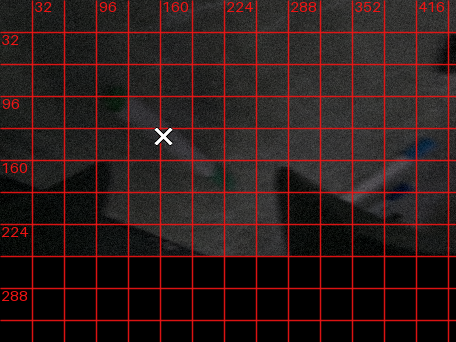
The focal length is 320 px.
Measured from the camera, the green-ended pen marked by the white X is 19 cm away.
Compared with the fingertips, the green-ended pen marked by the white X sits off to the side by 2 cm left.
